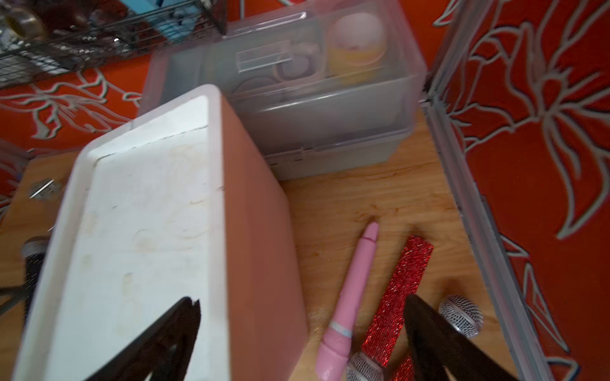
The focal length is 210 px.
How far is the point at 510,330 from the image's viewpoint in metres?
0.32

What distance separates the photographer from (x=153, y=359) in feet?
0.23

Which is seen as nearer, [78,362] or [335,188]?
[78,362]

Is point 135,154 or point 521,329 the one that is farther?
point 521,329

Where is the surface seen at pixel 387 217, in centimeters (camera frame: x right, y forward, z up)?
(16.4, 40.3, -5.6)

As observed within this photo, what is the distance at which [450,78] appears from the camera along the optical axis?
1.499 feet

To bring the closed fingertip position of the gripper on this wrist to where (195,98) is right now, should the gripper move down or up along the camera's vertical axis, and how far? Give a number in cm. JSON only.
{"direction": "up", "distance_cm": 13.0}

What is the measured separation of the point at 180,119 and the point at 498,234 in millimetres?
538

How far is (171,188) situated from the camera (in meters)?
0.21

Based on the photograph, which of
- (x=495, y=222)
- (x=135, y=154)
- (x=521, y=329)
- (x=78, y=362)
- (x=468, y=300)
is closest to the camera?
(x=78, y=362)

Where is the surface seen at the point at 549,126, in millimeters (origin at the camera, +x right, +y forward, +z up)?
(338, 289, 75)

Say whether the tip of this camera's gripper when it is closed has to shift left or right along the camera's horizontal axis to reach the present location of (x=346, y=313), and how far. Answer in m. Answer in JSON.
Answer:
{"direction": "right", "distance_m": 0.070}

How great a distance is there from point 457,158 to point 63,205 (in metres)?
0.63

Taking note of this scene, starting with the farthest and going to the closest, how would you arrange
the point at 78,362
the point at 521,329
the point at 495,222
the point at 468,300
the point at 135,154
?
the point at 495,222, the point at 521,329, the point at 468,300, the point at 135,154, the point at 78,362

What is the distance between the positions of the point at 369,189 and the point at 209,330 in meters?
0.36

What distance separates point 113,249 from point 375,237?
0.35m

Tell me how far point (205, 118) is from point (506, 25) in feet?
1.50

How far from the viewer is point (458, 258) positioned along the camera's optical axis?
35.9cm

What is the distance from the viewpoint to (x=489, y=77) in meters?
0.37

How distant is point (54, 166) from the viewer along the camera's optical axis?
62.0 centimetres

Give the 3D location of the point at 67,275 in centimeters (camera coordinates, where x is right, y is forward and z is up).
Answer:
(-22.2, 20.3, -7.9)

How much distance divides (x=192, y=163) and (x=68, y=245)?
0.14 m

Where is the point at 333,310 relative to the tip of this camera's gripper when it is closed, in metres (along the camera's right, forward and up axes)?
(0.056, 0.270, -0.149)

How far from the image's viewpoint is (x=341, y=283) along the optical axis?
378 millimetres

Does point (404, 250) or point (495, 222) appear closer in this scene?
point (404, 250)

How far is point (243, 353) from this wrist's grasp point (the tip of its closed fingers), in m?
0.08

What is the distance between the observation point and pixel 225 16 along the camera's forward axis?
0.26 metres
